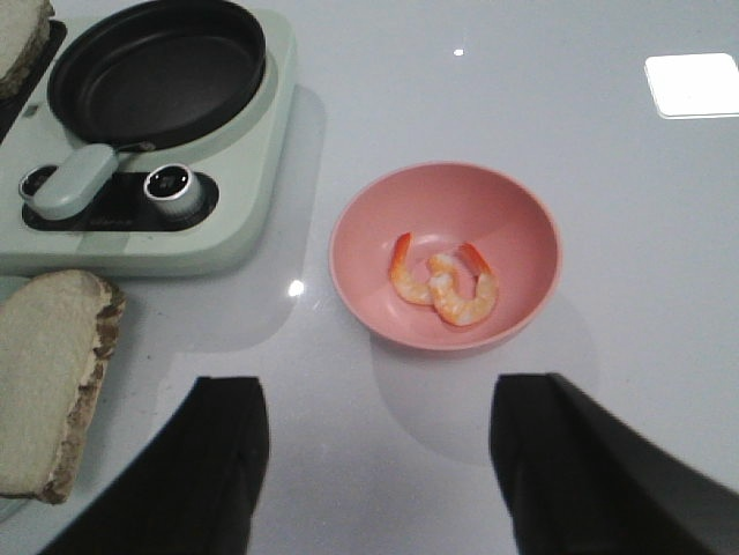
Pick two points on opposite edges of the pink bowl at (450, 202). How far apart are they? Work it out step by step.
Real span ≈ 13.2 cm
Opposite edges: (329, 256), (560, 256)
Apparent span = 560 - 329 = 231 px
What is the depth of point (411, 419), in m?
0.34
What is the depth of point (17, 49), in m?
0.47
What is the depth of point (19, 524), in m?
0.33
